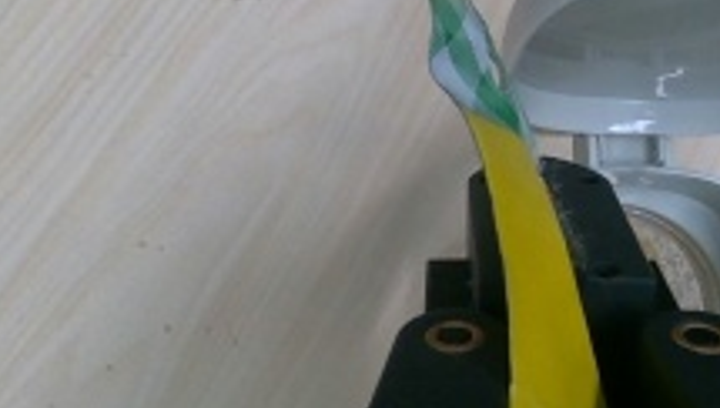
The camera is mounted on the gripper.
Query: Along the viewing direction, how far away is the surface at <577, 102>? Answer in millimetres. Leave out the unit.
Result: 170
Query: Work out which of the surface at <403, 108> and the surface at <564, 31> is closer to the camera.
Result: surface at <564, 31>
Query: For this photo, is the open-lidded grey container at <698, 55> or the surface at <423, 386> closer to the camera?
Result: surface at <423, 386>
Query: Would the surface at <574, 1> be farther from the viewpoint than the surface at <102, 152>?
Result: No
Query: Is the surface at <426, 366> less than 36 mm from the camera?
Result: No
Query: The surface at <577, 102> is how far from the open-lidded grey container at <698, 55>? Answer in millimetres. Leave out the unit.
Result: 31
